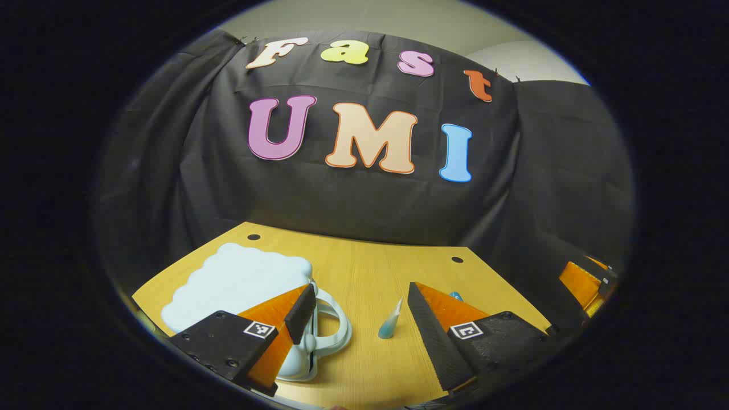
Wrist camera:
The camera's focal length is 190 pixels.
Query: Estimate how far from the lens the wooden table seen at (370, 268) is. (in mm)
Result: Roughly 568 mm
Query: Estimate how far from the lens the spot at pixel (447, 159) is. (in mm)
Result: Roughly 677 mm
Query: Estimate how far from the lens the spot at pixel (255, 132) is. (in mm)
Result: Roughly 594 mm
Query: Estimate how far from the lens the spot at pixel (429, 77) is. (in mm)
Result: Roughly 564 mm
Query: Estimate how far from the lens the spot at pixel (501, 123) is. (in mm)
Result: Roughly 639 mm
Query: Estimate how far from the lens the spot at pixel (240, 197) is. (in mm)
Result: Roughly 694 mm
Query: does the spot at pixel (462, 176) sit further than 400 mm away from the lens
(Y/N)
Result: Y
